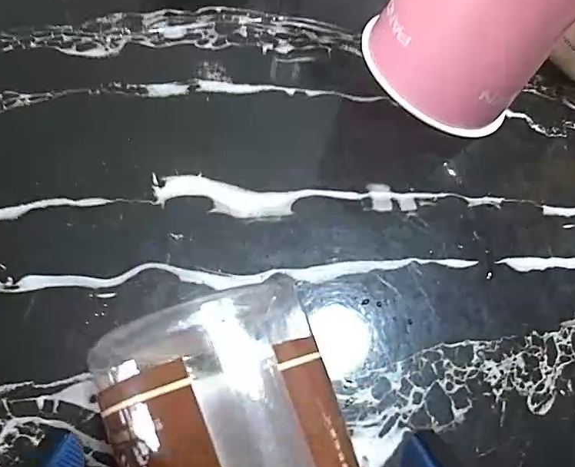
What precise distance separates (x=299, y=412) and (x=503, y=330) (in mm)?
131

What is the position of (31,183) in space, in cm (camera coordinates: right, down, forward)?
(-9.6, -2.2, 16.0)

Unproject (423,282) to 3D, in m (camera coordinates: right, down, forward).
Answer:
(0.056, 0.019, 0.186)

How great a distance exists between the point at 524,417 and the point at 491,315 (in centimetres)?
4.8

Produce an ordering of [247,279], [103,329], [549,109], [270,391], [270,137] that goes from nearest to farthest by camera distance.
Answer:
[270,391]
[103,329]
[247,279]
[270,137]
[549,109]

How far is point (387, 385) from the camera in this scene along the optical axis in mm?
165

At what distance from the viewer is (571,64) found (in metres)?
0.269

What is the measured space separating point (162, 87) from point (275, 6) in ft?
0.279

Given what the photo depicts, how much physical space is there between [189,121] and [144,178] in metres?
0.032

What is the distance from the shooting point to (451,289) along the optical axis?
18.9 centimetres

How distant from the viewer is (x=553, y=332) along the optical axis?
7.74 inches

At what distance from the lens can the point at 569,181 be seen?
9.53 inches

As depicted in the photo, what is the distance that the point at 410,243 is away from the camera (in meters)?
0.192

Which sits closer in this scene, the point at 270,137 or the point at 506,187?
the point at 270,137

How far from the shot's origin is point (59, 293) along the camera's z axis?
0.147 meters

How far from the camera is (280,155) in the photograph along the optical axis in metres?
0.192

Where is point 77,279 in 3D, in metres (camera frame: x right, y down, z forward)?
(-0.072, 0.015, 0.151)

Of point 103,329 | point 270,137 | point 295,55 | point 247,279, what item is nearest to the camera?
point 103,329

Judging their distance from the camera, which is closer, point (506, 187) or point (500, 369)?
point (500, 369)

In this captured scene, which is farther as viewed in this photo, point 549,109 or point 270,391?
point 549,109

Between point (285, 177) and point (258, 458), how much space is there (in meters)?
0.121

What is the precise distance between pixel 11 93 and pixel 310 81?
13.5 cm

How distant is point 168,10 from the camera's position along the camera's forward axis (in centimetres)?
21.3
